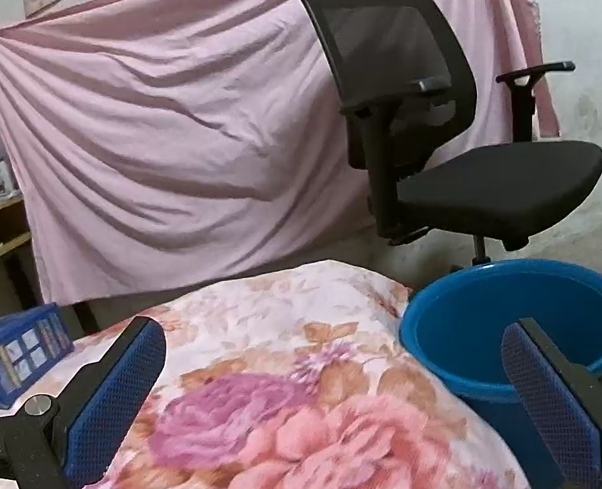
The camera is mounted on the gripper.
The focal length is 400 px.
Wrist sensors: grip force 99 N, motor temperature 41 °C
**Compute the depth of the surface at (225, 200) in camera coordinates.**
125.4 cm

**Could you figure out which of the surface at (421, 279) and the round blue plastic basin seen at (466, 329) is farther away?**
the surface at (421, 279)

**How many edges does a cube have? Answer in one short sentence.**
A cube has 12 edges.

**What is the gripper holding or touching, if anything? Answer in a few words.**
Nothing, it's empty

**Camera distance of the surface at (546, 108)?**
105.2 cm

**how far away is the surface at (6, 257) from the camera in this shot**
108.1 cm

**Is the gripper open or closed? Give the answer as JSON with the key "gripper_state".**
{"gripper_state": "open"}

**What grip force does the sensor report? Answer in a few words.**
99 N

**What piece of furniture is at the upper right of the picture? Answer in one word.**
Chair

